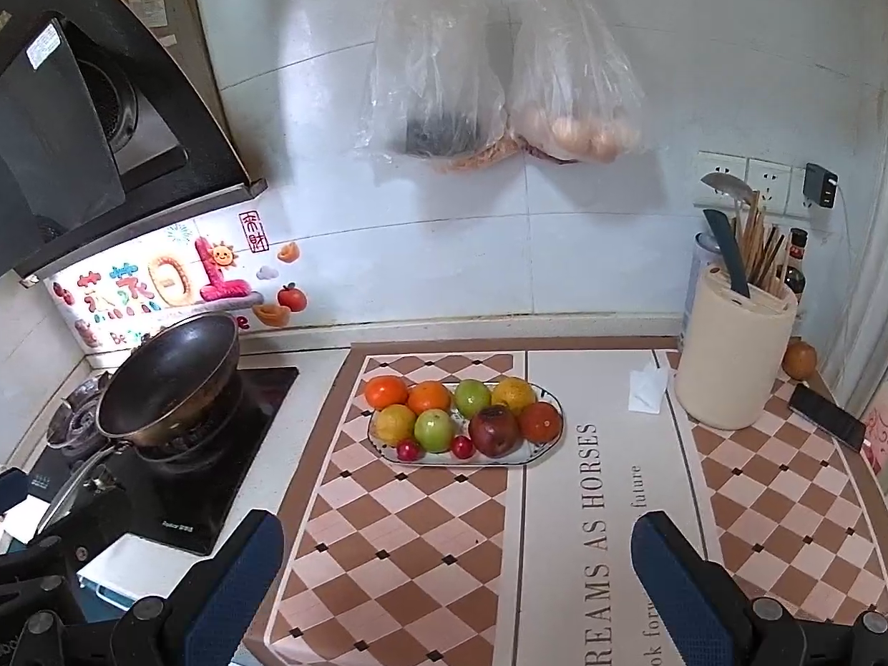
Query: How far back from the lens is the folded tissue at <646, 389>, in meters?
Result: 0.626 m
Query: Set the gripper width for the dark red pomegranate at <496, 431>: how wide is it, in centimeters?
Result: 6.2 cm
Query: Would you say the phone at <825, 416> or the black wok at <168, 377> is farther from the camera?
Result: The black wok
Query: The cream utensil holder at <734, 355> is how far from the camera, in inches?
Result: 19.5 in
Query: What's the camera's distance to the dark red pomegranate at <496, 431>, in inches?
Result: 21.9 in
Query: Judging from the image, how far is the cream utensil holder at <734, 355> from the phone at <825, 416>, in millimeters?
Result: 259 mm
